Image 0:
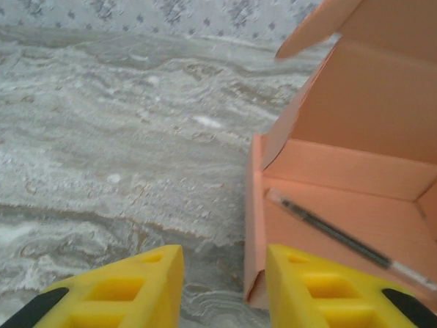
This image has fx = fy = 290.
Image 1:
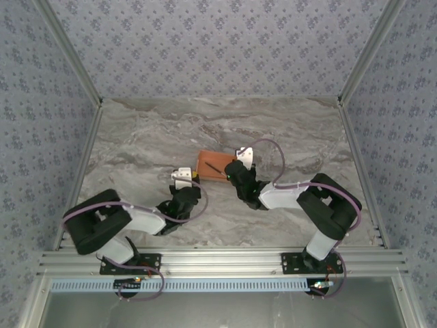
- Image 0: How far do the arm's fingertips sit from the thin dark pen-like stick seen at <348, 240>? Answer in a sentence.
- That's about 13.2 centimeters.
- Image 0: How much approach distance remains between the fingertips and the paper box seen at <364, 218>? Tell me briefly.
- Approximately 10.3 centimeters.
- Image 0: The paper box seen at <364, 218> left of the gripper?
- no
